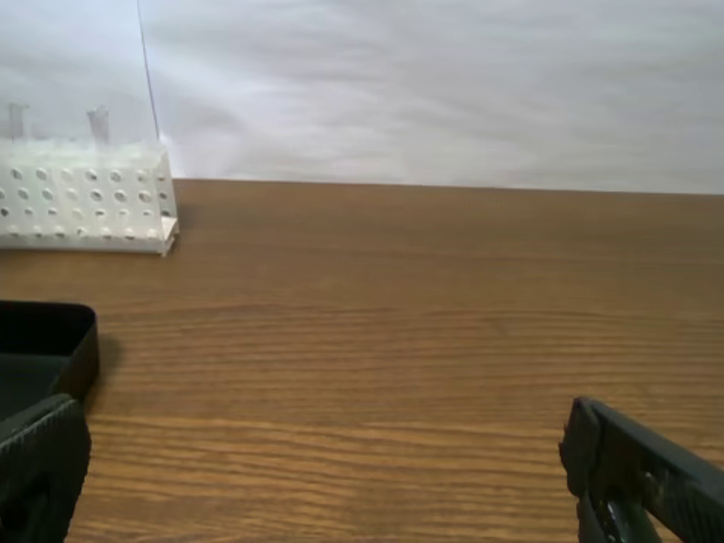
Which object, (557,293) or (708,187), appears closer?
(557,293)

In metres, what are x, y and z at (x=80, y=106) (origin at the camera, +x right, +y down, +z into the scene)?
(-0.332, -0.195, 0.556)

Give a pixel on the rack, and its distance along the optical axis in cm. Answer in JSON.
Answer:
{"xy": [70, 196], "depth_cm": 42.0}

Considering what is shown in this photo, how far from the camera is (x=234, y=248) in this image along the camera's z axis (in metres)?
0.474

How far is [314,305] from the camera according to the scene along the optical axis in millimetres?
406

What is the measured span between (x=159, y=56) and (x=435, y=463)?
19.99 inches

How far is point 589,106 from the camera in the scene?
0.590 meters

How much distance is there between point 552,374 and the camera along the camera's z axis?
1.174 feet

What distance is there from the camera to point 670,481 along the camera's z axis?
0.069m

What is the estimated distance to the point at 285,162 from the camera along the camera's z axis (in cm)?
60.7

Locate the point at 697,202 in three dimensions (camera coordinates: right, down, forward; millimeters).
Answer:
(410, -84, 633)

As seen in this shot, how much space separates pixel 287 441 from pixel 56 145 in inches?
13.77

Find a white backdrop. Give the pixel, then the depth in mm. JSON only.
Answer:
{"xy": [448, 76], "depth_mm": 564}

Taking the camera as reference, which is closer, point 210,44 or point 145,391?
point 145,391

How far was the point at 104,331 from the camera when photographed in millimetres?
360

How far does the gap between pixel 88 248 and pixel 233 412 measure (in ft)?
0.834

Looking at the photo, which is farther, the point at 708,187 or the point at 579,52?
the point at 708,187

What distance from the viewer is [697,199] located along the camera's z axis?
0.642 meters

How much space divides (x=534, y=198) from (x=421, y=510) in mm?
453
